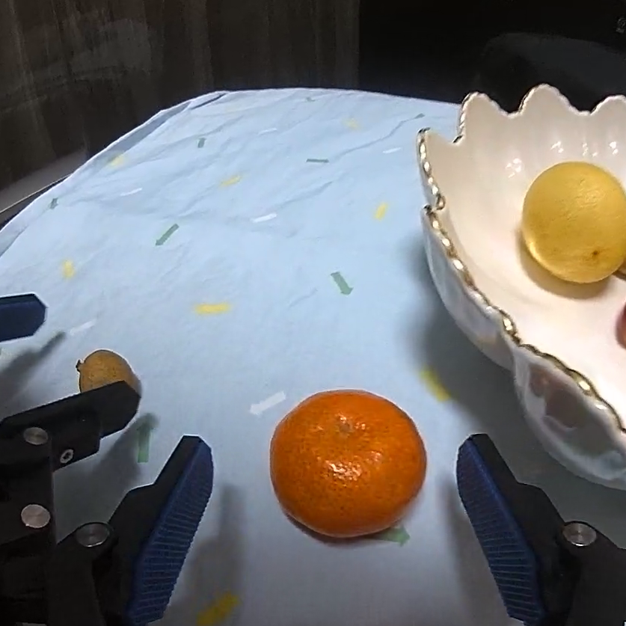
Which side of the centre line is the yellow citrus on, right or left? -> right
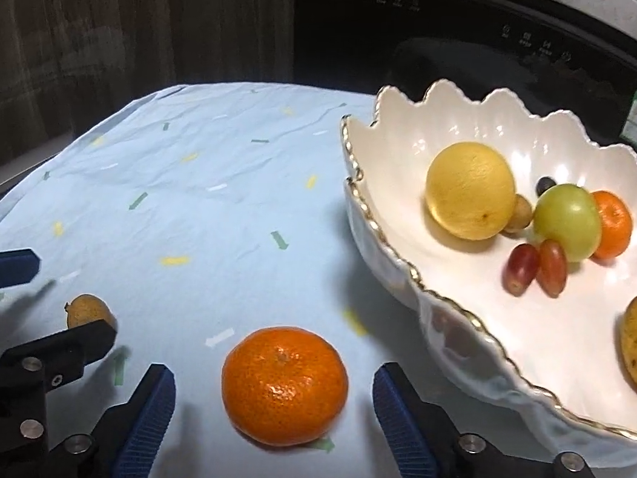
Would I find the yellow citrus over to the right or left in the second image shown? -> right
